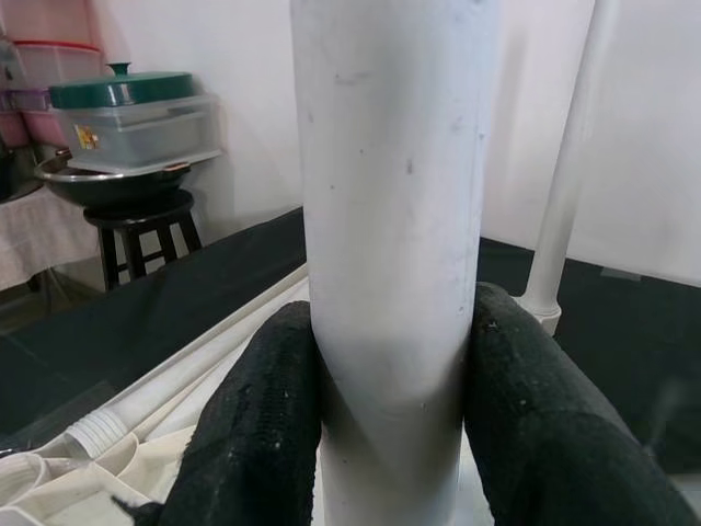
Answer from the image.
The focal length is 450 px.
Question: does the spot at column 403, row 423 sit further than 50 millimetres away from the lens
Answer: yes

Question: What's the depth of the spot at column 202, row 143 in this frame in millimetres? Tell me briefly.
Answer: It's about 1013 millimetres away.

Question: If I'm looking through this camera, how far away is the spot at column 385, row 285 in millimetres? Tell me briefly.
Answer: The spot at column 385, row 285 sits about 65 millimetres away.

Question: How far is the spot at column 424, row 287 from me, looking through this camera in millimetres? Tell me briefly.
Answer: 65 millimetres or so.

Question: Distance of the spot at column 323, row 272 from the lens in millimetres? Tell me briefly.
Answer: The spot at column 323, row 272 sits about 69 millimetres away.

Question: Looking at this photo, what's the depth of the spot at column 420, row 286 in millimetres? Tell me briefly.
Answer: The spot at column 420, row 286 sits about 65 millimetres away.

